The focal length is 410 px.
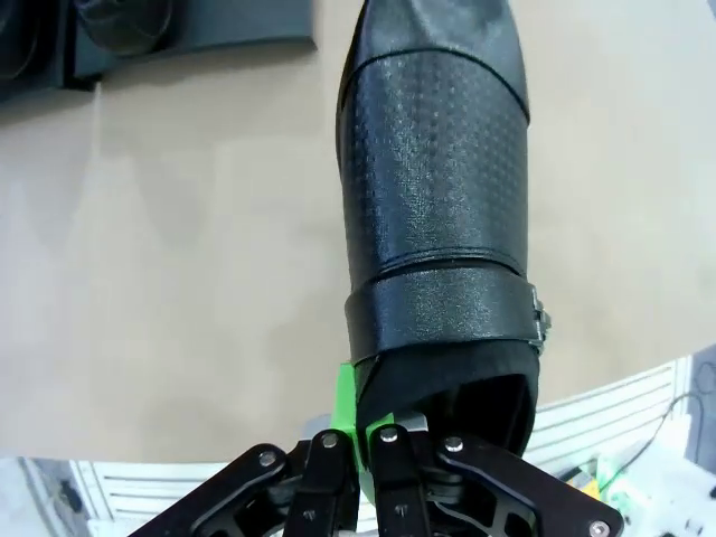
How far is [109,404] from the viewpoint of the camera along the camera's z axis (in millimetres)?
333

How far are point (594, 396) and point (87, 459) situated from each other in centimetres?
68.4

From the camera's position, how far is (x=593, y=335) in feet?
1.260

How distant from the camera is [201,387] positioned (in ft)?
1.126

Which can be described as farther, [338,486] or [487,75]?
[487,75]

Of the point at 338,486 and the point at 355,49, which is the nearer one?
the point at 338,486

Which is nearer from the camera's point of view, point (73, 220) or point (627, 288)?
point (73, 220)

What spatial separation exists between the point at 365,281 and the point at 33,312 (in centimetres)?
39.4

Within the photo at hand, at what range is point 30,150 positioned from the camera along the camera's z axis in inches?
12.19

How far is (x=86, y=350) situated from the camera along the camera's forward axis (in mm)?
329

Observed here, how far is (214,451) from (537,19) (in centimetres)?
56.6

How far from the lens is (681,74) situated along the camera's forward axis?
1.271 feet

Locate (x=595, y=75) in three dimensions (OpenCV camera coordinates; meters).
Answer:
(0.270, -0.229, 0.372)

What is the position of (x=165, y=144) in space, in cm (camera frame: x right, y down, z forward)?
(-17.8, -11.9, 32.9)

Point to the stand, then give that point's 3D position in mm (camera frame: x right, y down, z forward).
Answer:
[190, 28], at (-135, -196, 262)

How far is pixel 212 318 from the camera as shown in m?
0.342

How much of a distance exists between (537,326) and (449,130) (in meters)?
0.065

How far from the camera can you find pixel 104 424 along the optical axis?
13.13 inches
